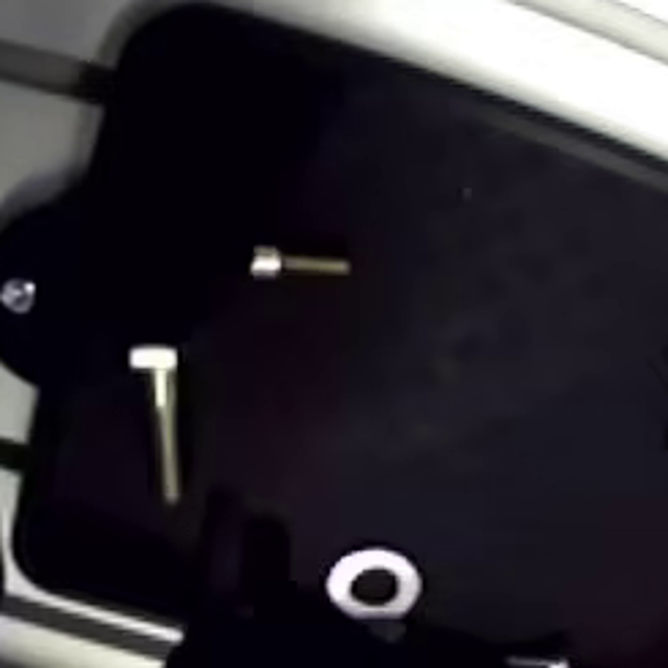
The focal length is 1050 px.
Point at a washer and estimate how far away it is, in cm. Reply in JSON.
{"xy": [369, 584], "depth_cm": 27.5}
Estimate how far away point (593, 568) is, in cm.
27.1
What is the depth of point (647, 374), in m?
0.24
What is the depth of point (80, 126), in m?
0.23
